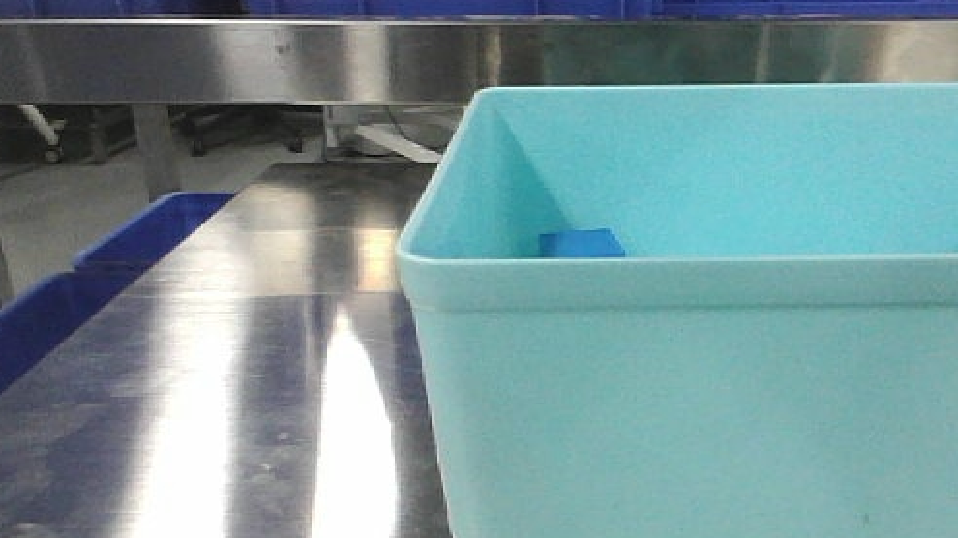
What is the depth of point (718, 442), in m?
0.274
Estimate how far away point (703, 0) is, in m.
0.839
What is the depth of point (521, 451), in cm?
27.3
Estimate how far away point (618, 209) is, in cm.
48.3
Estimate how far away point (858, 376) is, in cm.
26.5
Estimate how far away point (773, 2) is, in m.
0.842
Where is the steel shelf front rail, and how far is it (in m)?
(246, 60), 0.686 m
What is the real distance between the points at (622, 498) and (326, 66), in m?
0.510
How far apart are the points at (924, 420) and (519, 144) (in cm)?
26.6
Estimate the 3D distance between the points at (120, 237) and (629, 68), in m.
0.924
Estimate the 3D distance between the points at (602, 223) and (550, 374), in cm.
23.2
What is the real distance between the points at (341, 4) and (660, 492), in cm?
60.3
